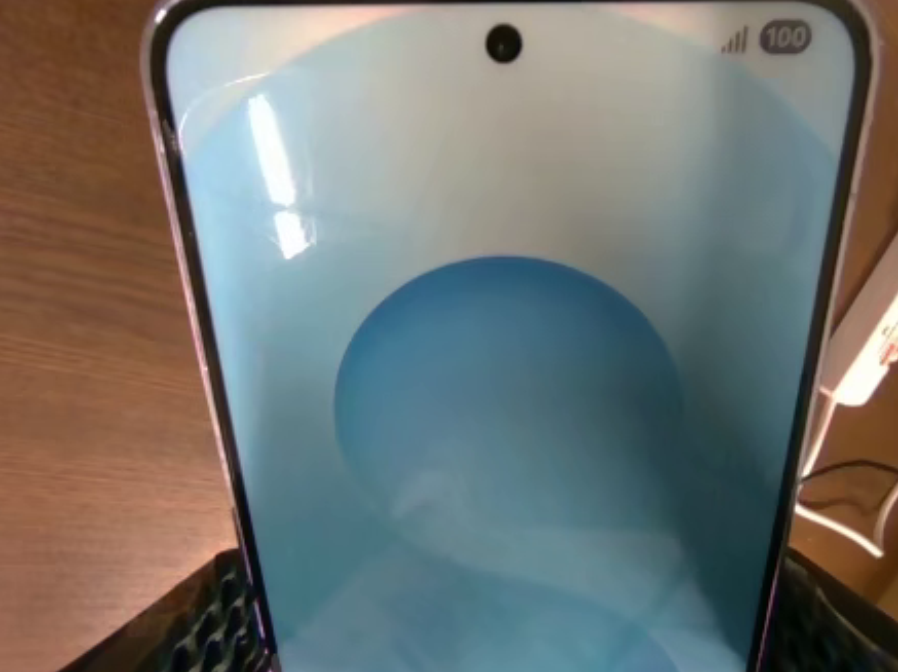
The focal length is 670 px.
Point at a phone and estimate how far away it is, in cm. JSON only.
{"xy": [508, 181], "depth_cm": 7.0}
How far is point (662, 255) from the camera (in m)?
0.072
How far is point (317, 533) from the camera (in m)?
0.086
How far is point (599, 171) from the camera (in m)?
0.070
